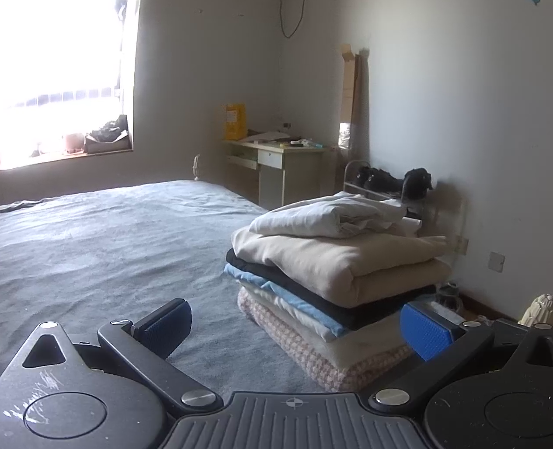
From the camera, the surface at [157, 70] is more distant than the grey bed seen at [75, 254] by 4.0 ft.
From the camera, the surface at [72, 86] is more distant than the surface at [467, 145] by 3.1 ft.
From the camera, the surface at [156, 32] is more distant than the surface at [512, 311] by 2.3 ft.
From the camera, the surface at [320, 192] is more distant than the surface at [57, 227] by 3.5 ft.
